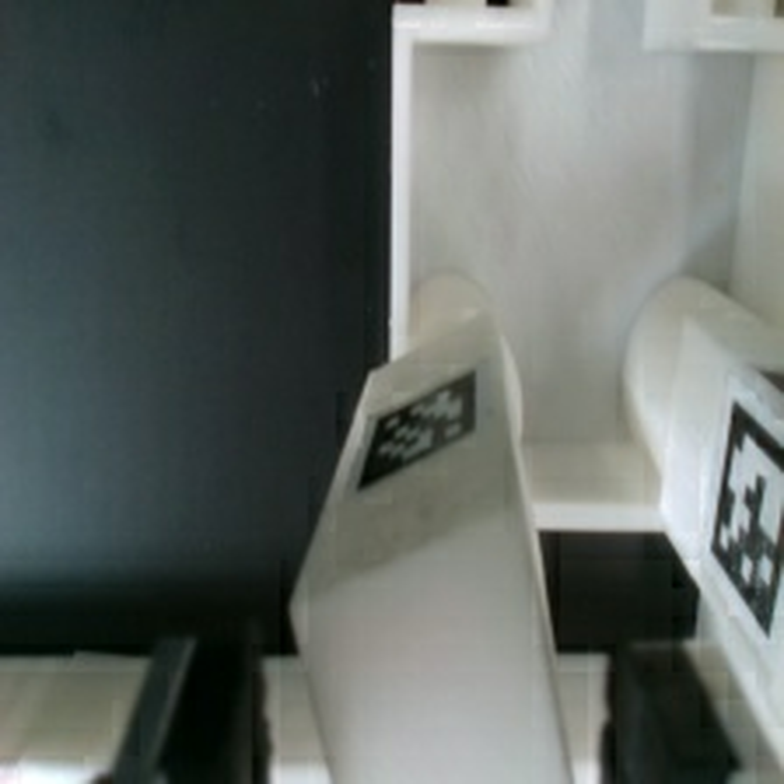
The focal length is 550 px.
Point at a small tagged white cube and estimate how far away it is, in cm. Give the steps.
Pixel: (421, 607)
Endpoints: (298, 583), (537, 548)
Size in the image = √((537 − 298)² + (583 − 548)²) = 242 px
Physical size ≈ 3.1 cm
Depth = focal length × physical size ÷ size in the image = 550 × 3.1 ÷ 242 = 7.0 cm
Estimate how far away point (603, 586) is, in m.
0.180
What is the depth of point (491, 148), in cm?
15.3
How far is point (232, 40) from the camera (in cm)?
14.7
